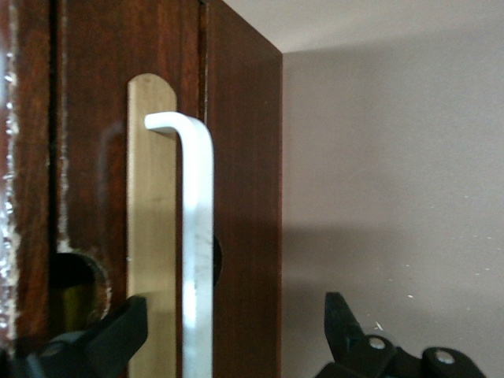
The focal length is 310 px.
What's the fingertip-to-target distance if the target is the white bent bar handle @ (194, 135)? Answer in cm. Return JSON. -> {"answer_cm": 9.3}
